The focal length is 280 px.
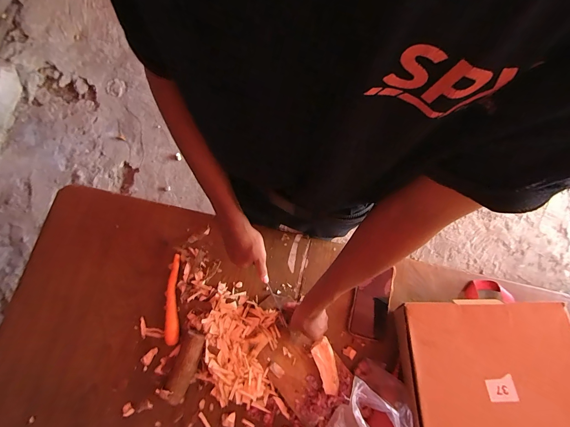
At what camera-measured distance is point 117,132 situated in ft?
5.090

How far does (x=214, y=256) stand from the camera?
641 millimetres

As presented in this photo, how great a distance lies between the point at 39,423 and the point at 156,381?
24.5 cm

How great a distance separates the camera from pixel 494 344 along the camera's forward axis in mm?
474

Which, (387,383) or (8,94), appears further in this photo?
(8,94)

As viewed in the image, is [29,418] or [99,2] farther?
[99,2]

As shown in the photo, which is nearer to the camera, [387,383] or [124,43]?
[387,383]

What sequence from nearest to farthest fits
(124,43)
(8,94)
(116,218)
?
(116,218) → (8,94) → (124,43)

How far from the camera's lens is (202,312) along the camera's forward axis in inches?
23.55

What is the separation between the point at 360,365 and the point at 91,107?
6.051 ft

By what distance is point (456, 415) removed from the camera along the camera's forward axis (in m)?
0.447

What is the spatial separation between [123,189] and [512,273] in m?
2.011

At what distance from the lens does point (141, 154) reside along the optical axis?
4.968 ft

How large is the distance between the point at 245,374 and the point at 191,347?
12.2cm

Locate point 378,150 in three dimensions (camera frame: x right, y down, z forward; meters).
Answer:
(0.103, -0.070, 0.312)

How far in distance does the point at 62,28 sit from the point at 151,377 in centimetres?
209.1

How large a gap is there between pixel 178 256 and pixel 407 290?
0.515 meters

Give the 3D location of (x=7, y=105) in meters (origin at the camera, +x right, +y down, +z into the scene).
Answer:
(-1.521, -0.590, 1.540)

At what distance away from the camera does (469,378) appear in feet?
1.533

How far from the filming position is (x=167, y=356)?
1.945 ft

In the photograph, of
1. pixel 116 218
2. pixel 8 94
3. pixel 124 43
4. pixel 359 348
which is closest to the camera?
pixel 359 348

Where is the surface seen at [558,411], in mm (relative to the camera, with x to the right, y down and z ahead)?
(399, 288, 410)

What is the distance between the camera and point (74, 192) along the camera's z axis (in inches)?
26.97
